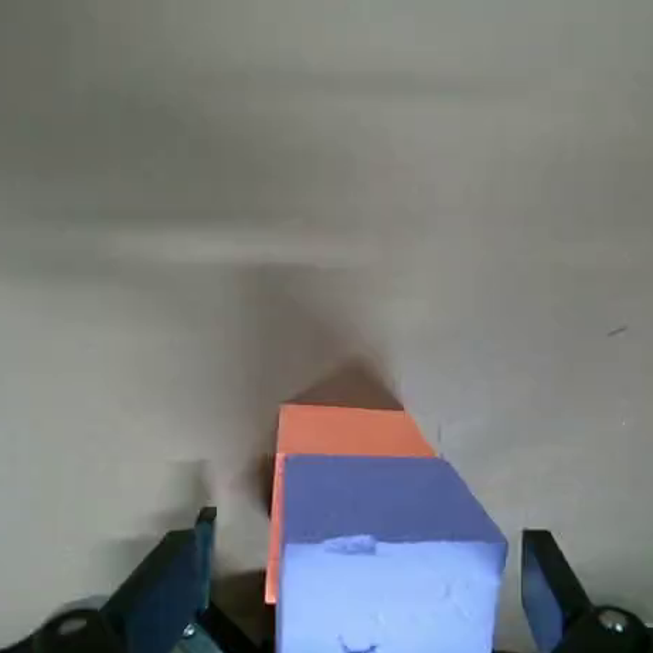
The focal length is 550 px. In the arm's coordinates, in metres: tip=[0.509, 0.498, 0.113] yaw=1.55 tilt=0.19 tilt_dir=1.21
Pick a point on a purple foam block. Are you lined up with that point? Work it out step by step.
Purple foam block: pixel (394, 555)
Going straight down, the gripper lands at: (364, 534)
Offset right in the picture ≈ 0.005 m
Offset up in the picture ≈ 0.007 m, ignoring height (the point only appears below the landing spot because of the viewpoint)
Picture right, in the arm's axes = (cos(yaw), sin(yaw)) = (cos(1.55), sin(1.55)) = (0.021, 1.000)
Picture up, in the arm's axes = (-sin(yaw), cos(yaw)) = (-1.000, 0.021)
Move = offset right × picture right + offset up × picture up = 0.005 × (0.021, 1.000) + 0.007 × (-1.000, 0.021) = (-0.007, 0.005) m
New position = tip + move = (0.509, 0.498) + (-0.007, 0.005) = (0.502, 0.503) m
Distance to move = √((-0.007)² + 0.005²) = 0.009 m
Lined up (within 0.02 m)? 0.009 < 0.02, so yes
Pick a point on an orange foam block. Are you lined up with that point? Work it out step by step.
Orange foam block: pixel (315, 431)
Going straight down, the gripper lands at: (364, 534)
Offset right in the picture ≈ -0.011 m
Offset up in the picture ≈ 0.008 m
Picture right, in the arm's axes = (cos(yaw), sin(yaw)) = (cos(1.55), sin(1.55)) = (0.021, 1.000)
Picture up, in the arm's axes = (-sin(yaw), cos(yaw)) = (-1.000, 0.021)
Move = offset right × picture right + offset up × picture up = -0.011 × (0.021, 1.000) + 0.008 × (-1.000, 0.021) = (-0.008, -0.011) m
New position = tip + move = (0.509, 0.498) + (-0.008, -0.011) = (0.501, 0.487) m
Distance to move = √((-0.008)² + (-0.011)²) = 0.014 m
Lined up (within 0.02 m)? 0.014 < 0.02, so yes
